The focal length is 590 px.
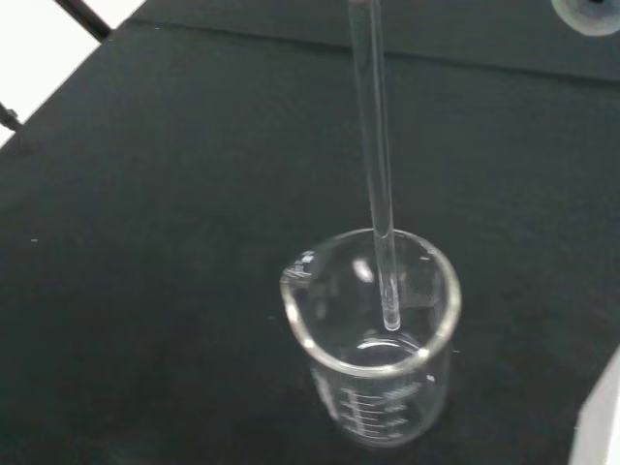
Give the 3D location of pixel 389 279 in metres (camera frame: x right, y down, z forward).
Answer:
(0.035, 0.021, 0.269)

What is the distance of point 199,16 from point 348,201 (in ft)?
0.92

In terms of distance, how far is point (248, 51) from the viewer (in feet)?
1.69

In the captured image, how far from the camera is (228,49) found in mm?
522

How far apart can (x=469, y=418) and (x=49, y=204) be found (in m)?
0.33

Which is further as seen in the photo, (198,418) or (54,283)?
(54,283)

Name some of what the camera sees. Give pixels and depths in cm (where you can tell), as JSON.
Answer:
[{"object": "rod", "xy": [375, 145], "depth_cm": 42.1}, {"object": "beaker", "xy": [373, 339]}]

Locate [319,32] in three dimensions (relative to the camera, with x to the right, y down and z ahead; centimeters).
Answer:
(0.6, -17.5, 51.6)

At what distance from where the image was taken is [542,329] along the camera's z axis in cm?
31.8

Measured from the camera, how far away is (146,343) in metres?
0.35

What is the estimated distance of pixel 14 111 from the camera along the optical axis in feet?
3.54

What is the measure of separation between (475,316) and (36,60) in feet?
3.17

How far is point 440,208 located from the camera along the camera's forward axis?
379mm

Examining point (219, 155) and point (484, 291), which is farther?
point (219, 155)

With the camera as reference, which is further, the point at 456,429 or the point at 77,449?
the point at 77,449

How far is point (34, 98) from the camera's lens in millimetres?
1067

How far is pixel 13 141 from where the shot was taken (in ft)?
1.61

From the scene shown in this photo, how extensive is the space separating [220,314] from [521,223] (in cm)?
19.1
